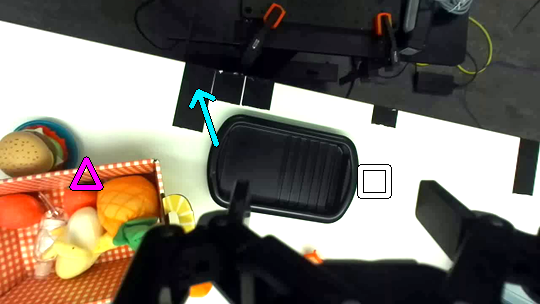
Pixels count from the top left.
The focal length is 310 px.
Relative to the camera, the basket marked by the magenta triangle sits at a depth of 39 cm.
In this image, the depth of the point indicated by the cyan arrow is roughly 51 cm.
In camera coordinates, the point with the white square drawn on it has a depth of 57 cm.
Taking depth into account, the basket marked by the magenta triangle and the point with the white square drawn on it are 46 cm apart.
